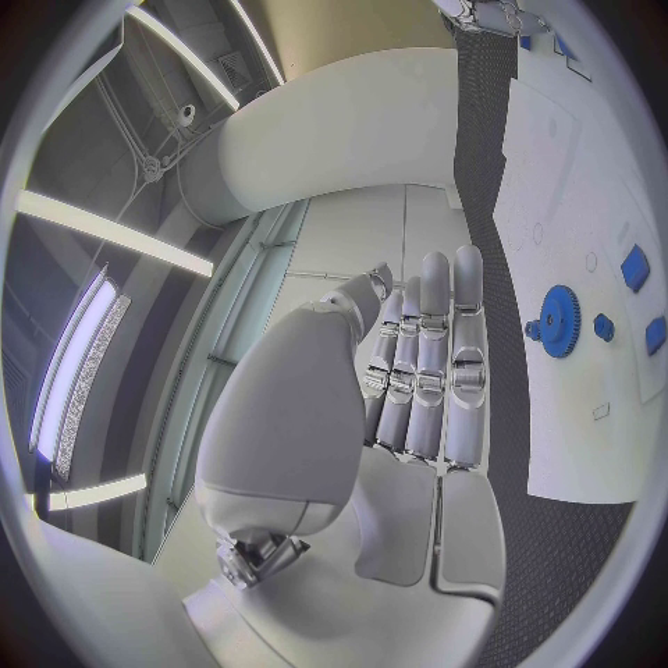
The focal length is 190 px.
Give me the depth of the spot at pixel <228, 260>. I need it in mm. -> 1611 millimeters
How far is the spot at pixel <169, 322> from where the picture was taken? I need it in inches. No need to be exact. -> 55 inches
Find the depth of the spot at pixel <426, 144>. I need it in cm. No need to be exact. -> 83 centimeters
